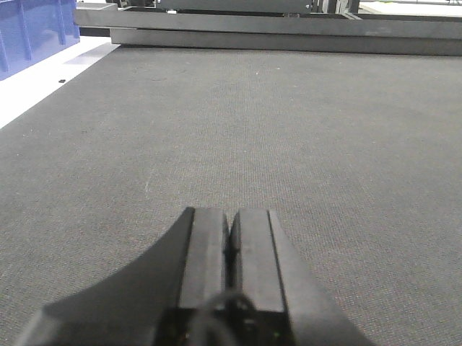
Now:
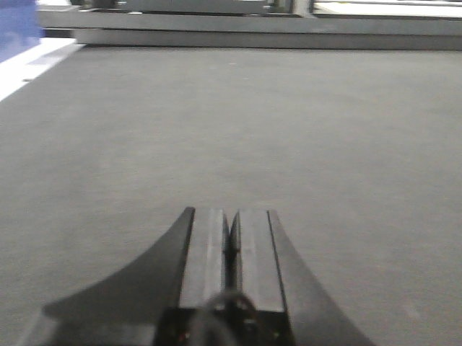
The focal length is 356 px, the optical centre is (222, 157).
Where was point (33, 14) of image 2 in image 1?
[72, 12]
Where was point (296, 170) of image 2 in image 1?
[369, 204]
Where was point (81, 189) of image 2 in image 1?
[119, 219]
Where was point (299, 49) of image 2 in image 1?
[349, 53]
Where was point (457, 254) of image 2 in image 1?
out of view
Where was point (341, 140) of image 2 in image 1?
[417, 166]
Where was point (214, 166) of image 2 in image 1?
[270, 195]
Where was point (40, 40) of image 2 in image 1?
[78, 38]
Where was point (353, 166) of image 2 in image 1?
[439, 202]
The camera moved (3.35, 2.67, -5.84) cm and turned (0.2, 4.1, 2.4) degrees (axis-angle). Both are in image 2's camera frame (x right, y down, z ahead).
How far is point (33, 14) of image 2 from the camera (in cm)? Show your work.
Match in image 1: (72, 12)
Lens distortion: small
Without the rotation = (72, 12) rotated by (-0.2, -4.1, -2.4) degrees = (35, 16)
Parallax in x = 35 - 33 = 2 px, too small to triangulate
Depth ~ 96.5 cm
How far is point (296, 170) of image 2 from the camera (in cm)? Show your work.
Match in image 1: (369, 204)
Lens distortion: small
Without the rotation = (369, 204) rotated by (-0.2, -4.1, -2.4) degrees = (342, 198)
Parallax in x = 342 - 296 = 46 px
Pixels from centre = 342 - 222 = 120 px
Depth = (focal length * move right - pixels from centre * move ahead) / parallax = (356 * 3.35 - 120 * (-5.84)) / 46 = (1192.6 - (-700.8)) / 46 = 1893.4 / 46 = 41.2 cm
